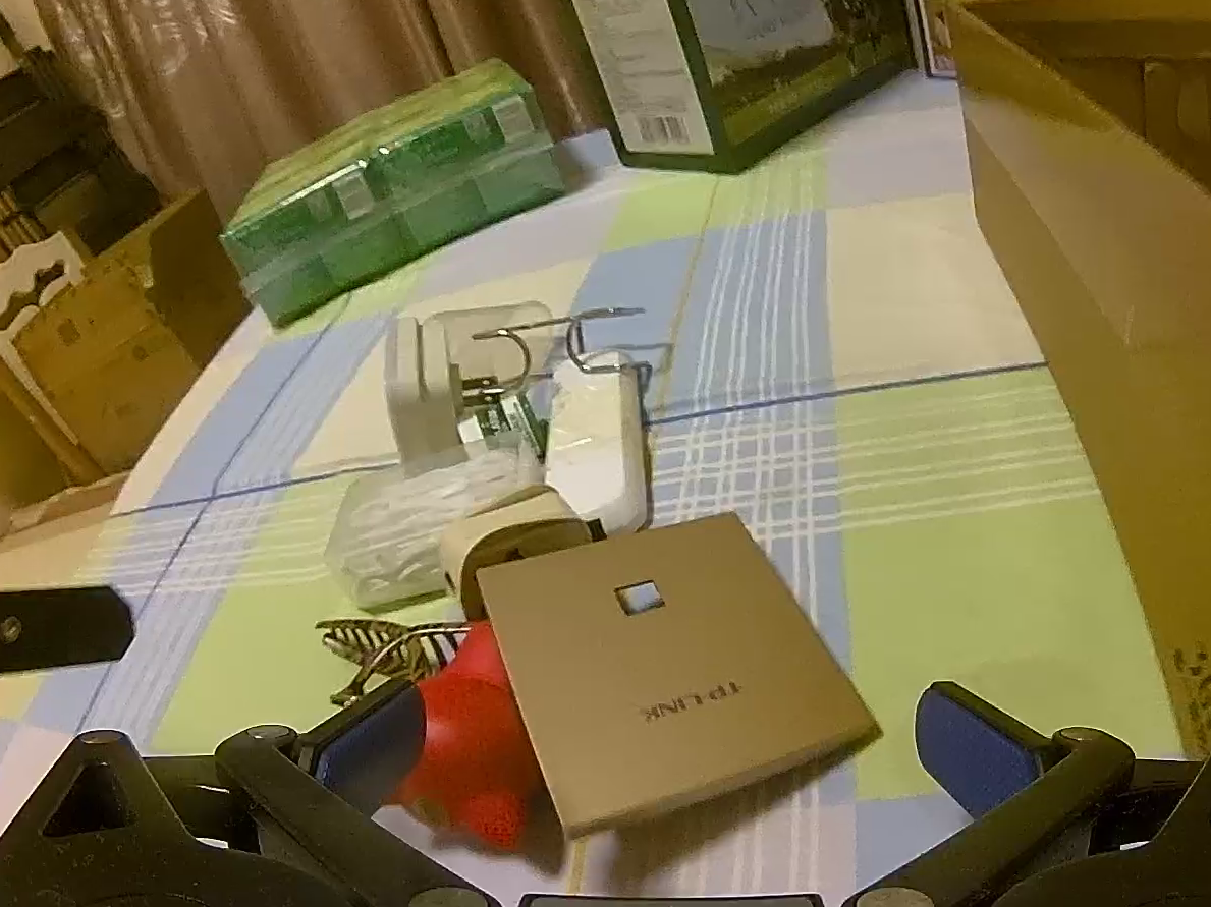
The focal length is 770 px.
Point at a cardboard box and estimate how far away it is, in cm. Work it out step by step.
Pixel: (669, 675)
Edge pixels: (520, 708), (804, 613)
Apparent span = √((804 - 520)² + (708 - 613)²) = 299 px
Physical span ≈ 8.5 cm
Depth = focal length × physical span / apparent span = 770 × 8.5 / 299 = 21.9 cm
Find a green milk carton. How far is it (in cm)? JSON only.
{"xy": [725, 13], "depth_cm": 43.3}
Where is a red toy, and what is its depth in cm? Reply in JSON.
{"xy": [477, 772], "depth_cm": 18.5}
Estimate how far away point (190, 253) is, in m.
1.032
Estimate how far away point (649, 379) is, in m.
0.351
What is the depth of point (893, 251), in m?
0.372
